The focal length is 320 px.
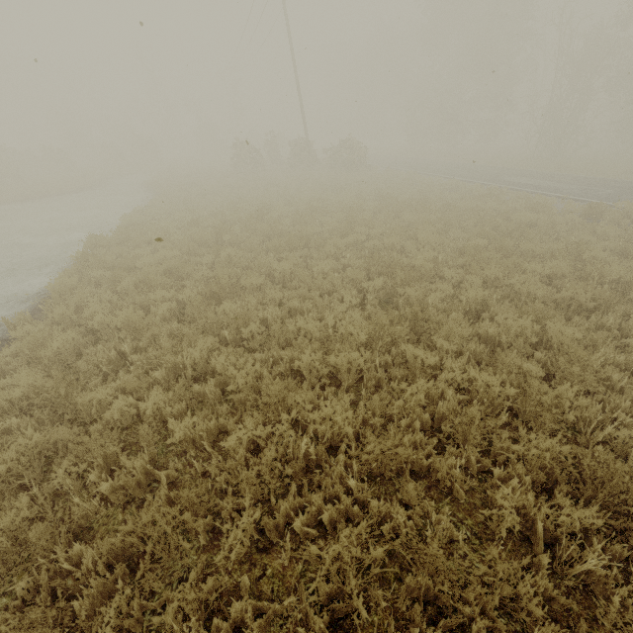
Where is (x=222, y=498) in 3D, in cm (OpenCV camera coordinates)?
(-104, 202, 350)

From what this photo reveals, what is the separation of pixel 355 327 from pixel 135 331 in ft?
13.1

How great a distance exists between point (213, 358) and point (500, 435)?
3912 millimetres

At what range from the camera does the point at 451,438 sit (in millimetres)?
3842

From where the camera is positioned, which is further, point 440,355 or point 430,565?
point 440,355

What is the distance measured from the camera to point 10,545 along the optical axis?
2951 millimetres

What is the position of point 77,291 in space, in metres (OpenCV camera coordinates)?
(-5.53, -0.58, 7.33)

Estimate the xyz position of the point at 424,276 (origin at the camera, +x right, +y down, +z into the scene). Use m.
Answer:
(2.65, -0.98, 7.73)

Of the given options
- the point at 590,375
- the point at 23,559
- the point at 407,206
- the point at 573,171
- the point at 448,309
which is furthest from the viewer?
the point at 573,171

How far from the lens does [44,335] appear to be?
5727 mm

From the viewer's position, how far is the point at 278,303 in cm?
739

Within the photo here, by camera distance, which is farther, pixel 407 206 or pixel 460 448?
pixel 407 206

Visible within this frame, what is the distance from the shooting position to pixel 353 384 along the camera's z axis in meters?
5.00

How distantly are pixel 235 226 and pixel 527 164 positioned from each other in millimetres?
26405

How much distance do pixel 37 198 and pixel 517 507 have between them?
2996 cm

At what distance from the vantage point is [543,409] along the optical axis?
4.17m

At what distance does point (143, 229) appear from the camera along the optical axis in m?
11.9

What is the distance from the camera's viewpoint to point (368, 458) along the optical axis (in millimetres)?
3475

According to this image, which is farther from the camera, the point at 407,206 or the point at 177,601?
the point at 407,206

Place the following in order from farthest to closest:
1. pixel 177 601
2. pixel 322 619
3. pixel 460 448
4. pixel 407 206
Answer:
pixel 407 206
pixel 460 448
pixel 177 601
pixel 322 619

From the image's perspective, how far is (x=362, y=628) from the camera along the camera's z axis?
2.56m

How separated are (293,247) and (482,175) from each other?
59.7 ft
